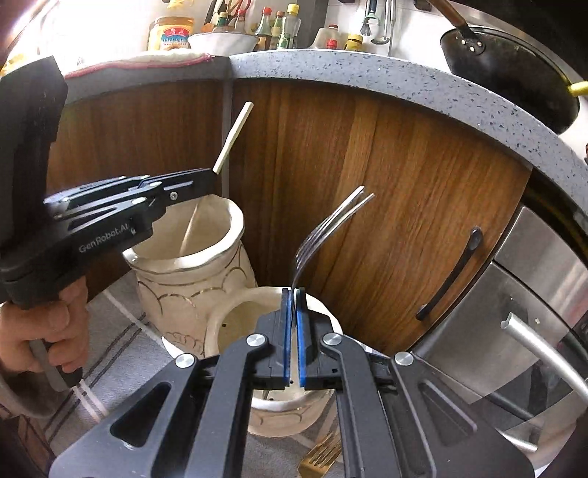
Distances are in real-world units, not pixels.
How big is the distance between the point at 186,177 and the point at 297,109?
21.6 cm

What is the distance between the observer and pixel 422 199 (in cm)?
21.9

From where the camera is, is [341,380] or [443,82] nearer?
[341,380]

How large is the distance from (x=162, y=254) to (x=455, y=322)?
0.345 m

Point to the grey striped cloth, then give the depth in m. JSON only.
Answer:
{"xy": [121, 352], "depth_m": 0.178}

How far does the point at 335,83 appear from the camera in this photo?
0.199 metres

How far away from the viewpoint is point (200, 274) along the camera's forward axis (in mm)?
111

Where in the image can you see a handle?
(543,342)

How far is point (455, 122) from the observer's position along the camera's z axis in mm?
150

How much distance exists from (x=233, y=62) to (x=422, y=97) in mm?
292

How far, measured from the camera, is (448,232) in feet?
0.686

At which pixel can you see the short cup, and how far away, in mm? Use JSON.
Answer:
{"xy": [239, 316], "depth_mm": 136}

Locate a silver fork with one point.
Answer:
(330, 220)

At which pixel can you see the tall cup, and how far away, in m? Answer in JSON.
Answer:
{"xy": [191, 264], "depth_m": 0.104}

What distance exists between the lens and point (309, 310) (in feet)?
0.328

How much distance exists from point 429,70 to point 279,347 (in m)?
0.238

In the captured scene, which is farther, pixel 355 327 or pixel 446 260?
pixel 355 327

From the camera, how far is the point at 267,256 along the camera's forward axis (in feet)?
1.525

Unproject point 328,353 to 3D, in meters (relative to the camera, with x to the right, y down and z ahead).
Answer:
(0.014, 0.040, 0.074)

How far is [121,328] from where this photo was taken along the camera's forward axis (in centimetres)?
19.9

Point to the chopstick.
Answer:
(233,136)

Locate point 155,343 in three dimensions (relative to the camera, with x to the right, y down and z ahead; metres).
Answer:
(-0.151, 0.114, 0.200)

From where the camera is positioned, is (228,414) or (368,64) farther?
(368,64)
